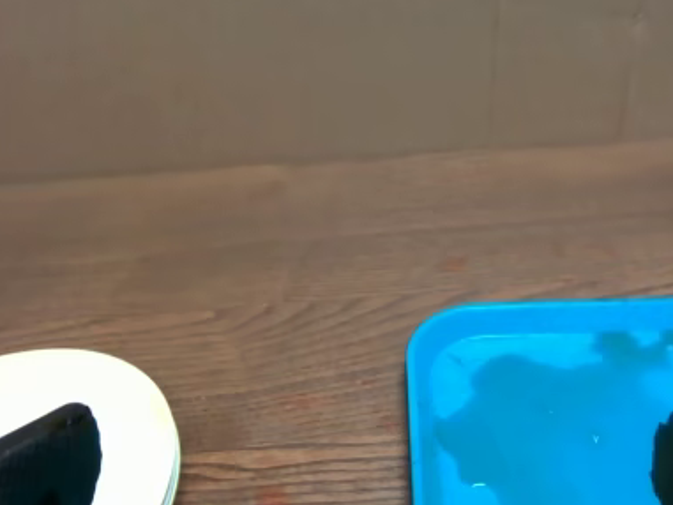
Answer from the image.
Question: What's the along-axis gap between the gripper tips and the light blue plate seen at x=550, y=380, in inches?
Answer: 7.2 in

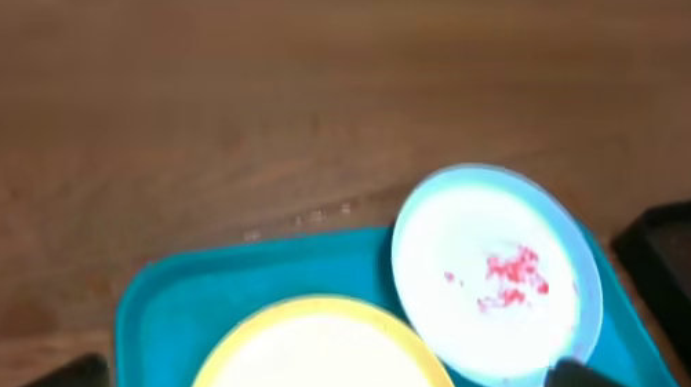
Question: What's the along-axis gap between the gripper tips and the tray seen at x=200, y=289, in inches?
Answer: 8.0 in

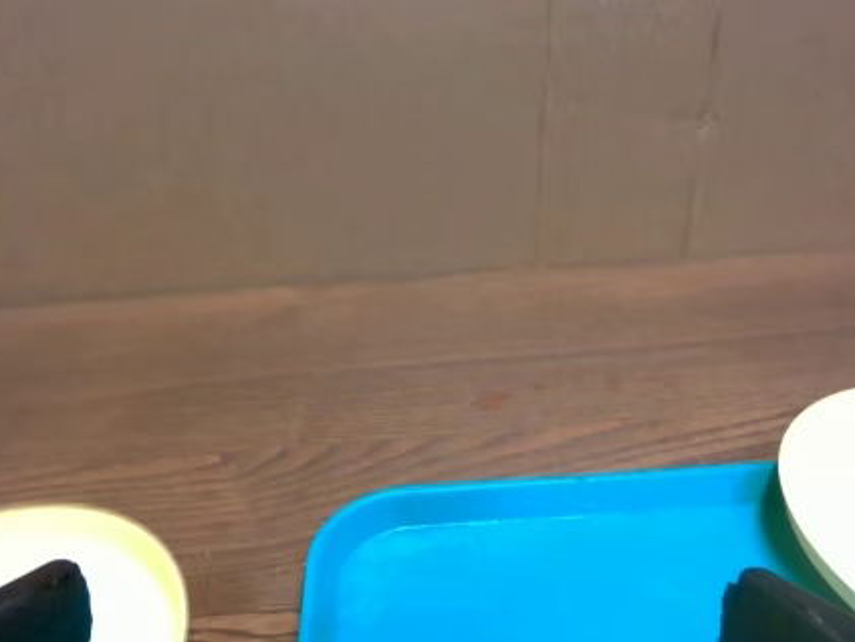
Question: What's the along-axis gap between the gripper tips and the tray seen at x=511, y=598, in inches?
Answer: 5.7 in

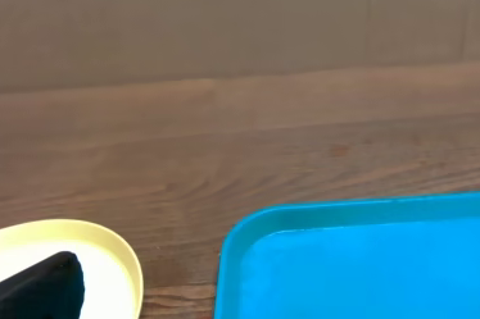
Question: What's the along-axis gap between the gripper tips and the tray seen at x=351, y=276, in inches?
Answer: 5.7 in

